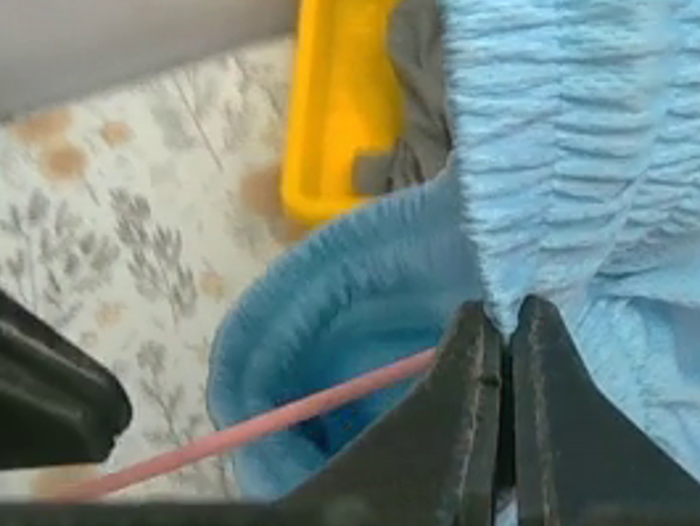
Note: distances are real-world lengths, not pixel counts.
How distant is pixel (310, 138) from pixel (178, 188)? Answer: Roughly 3.8 in.
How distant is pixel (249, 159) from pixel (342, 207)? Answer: Roughly 4.6 in.
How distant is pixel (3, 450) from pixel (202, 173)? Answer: Roughly 20.1 in.
